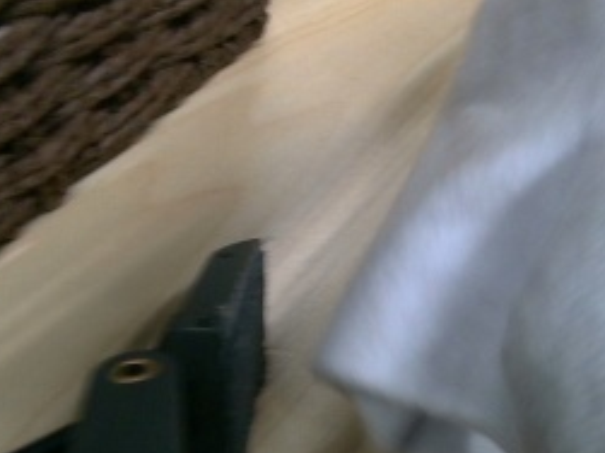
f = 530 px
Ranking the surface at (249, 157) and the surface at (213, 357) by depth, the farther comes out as the surface at (249, 157).
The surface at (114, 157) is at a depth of 13.9 centimetres.
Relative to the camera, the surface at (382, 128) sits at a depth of 15.0 centimetres.
